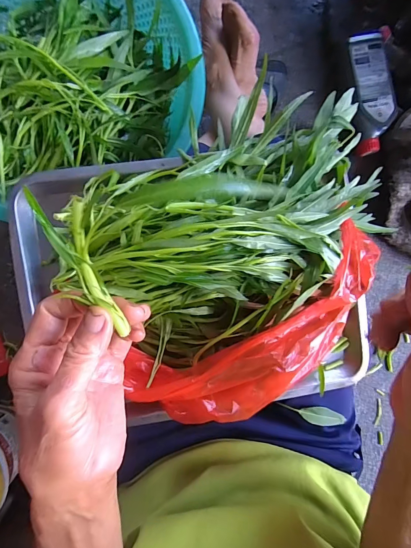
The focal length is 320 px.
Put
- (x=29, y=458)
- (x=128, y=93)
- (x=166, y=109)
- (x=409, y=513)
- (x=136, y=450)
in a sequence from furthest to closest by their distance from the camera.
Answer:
(x=166, y=109)
(x=128, y=93)
(x=136, y=450)
(x=409, y=513)
(x=29, y=458)

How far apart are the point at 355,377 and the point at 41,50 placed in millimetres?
533

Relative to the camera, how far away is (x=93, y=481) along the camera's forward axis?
7.71 inches

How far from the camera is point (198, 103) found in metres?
0.376

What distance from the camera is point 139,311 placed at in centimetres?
20.3

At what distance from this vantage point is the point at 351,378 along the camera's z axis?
38.3cm

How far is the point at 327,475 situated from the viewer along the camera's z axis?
14.25 inches

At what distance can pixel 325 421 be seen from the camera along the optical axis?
1.252 ft

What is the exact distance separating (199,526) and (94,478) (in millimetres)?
139

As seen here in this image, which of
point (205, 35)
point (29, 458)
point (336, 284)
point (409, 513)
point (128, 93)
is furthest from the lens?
point (205, 35)

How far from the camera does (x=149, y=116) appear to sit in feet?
1.496

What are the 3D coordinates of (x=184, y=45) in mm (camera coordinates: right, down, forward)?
(-26, -275, 383)

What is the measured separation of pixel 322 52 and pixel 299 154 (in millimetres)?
529

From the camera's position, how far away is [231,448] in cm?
36.5

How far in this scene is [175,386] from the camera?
0.307 meters

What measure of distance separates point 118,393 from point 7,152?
327 mm

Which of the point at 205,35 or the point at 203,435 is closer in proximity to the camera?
the point at 203,435

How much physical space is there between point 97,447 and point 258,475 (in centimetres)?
21.7

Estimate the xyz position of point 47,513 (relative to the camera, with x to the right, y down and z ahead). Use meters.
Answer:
(-0.092, 0.139, 0.184)

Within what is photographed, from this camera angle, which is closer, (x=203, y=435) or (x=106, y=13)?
(x=203, y=435)

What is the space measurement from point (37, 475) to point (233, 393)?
0.180 metres

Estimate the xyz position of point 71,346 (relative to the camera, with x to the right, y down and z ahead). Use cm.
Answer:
(-7.8, 4.2, 18.5)
